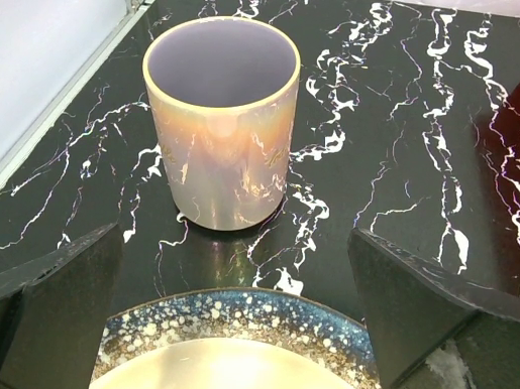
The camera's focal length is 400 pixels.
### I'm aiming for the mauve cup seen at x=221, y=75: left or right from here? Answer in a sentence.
The answer is left.

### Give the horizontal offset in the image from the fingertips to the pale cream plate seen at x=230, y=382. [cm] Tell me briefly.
0.4 cm left, more or less.

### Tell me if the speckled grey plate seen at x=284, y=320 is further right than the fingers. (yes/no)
yes

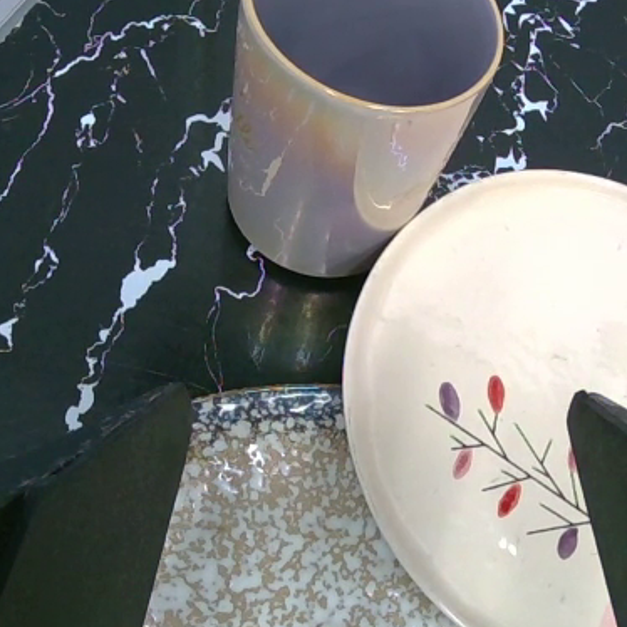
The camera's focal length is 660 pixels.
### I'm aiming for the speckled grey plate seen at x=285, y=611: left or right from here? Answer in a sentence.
The answer is left.

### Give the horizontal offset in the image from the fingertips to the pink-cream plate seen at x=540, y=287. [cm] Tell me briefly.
6.7 cm right, more or less.

